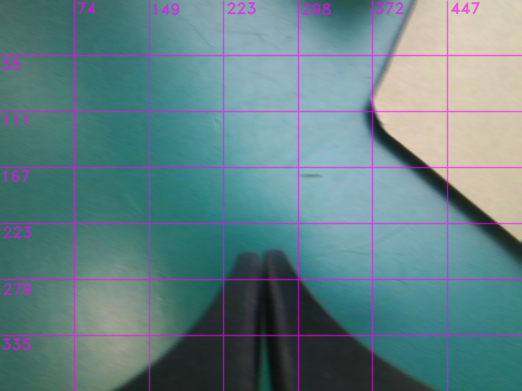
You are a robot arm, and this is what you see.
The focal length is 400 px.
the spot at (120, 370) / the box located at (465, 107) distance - 0.20 m
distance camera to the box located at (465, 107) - 0.19 m
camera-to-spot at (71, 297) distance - 0.19 m
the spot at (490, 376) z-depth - 0.17 m
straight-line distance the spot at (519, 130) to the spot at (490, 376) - 0.11 m
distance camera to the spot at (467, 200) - 0.18 m
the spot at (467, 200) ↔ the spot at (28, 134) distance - 0.21 m
